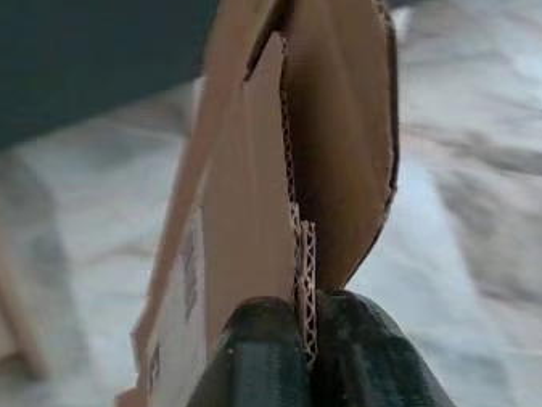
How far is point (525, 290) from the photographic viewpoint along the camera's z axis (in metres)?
0.94

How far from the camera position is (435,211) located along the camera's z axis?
3.293 feet

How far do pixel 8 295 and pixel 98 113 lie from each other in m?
0.24

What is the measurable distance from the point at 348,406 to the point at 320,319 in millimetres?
15

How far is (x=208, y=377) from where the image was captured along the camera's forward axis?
0.07m

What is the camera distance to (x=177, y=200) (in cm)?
23.4

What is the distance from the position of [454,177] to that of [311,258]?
1.01m

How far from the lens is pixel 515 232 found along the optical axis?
1.00 meters

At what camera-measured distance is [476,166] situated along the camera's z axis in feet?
3.53

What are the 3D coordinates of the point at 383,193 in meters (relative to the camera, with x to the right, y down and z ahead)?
(0.014, -0.001, 0.084)

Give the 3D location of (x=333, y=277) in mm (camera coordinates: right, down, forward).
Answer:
(9, 10, 92)

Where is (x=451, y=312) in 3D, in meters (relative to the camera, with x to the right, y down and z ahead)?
(0.245, 0.150, 0.895)

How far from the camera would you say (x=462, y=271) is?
941 millimetres

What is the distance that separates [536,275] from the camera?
3.136 feet

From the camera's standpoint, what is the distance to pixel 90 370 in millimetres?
794
